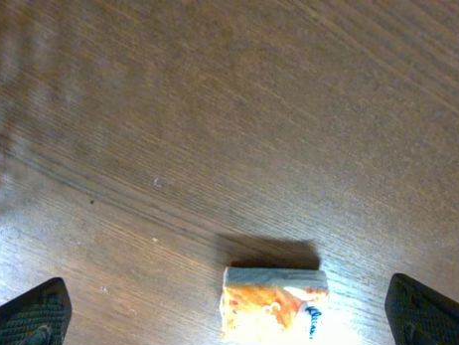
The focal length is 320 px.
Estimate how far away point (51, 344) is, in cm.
8.6
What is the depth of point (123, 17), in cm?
18.7
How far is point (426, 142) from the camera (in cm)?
20.9
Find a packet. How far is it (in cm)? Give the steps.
Position in the image: (274, 298)
Opposite edges: (221, 304), (325, 304)
Span in the image = 325 − 221 = 104 px
Physical span ≈ 7.2 cm
Distance from the camera = focal length × physical span / span in the image = 320 × 7.2 / 104 = 22.2 cm
